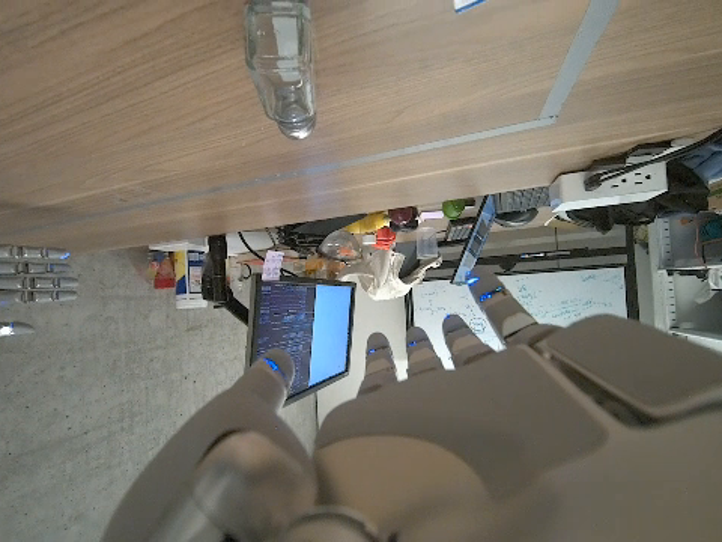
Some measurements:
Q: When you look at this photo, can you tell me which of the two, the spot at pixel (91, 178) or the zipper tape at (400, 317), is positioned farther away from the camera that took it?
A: no zipper tape in view
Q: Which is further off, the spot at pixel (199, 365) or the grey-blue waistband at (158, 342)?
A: grey-blue waistband not found
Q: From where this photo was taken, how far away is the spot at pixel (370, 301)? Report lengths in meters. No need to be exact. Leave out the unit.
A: 2.52
